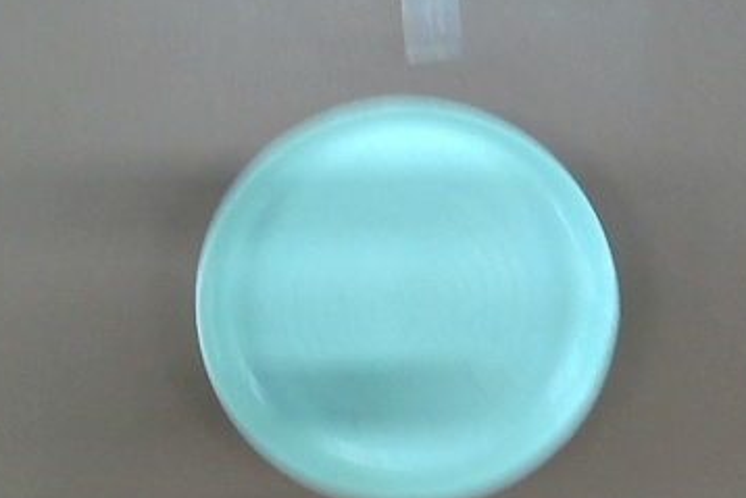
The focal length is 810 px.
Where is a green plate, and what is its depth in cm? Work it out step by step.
Pixel: (405, 286)
Edge pixels: (219, 397), (593, 210)
Size in pixels = √((593 − 219)² + (397 − 210)²) = 418 px
Actual size ≈ 18.7 cm
Depth = focal length × actual size / size in pixels = 810 × 18.7 / 418 = 36.2 cm
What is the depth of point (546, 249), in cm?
36.2
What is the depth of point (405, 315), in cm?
37.2
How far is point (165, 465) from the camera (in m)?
0.39
